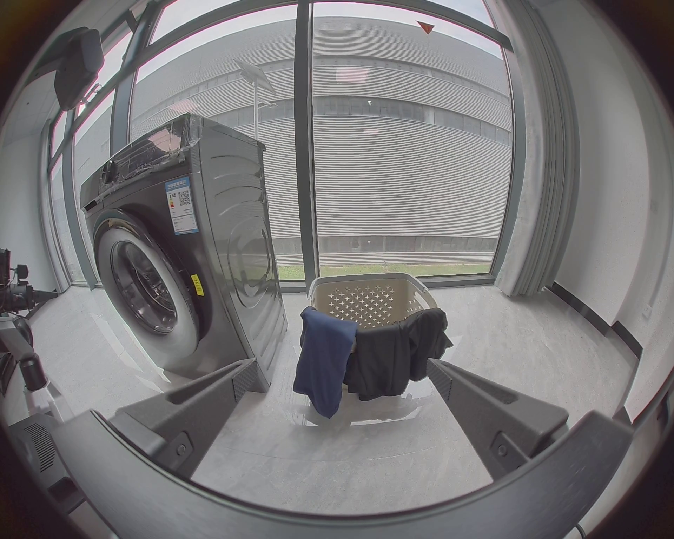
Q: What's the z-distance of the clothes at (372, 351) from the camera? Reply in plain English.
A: I'd say 0.455 metres.
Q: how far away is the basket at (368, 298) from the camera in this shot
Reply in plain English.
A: It's 0.706 metres away.
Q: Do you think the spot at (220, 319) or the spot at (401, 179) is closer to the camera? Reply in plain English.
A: Should be the spot at (220, 319).
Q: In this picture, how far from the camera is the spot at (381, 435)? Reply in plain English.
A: Estimated at 0.437 metres.
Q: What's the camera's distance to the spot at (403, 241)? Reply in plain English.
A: Roughly 1.159 metres from the viewpoint.
